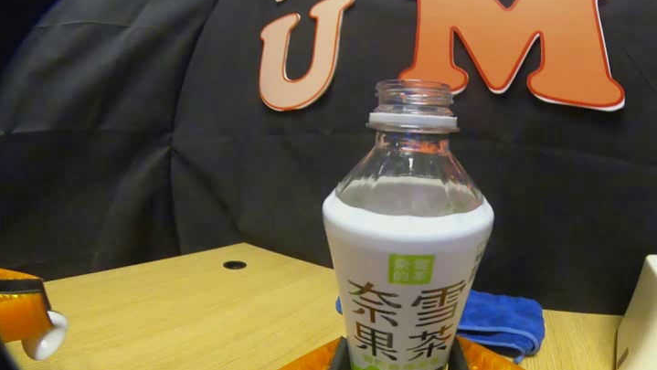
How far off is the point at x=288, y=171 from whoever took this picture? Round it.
61 cm, roughly.
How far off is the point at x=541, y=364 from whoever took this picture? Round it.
21 cm, roughly.
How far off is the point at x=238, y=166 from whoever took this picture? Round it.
72 cm, roughly.
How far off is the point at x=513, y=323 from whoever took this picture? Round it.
27 cm, roughly.
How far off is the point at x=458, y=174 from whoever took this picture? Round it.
8 cm, roughly.
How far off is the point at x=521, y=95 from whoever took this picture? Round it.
32 cm, roughly.
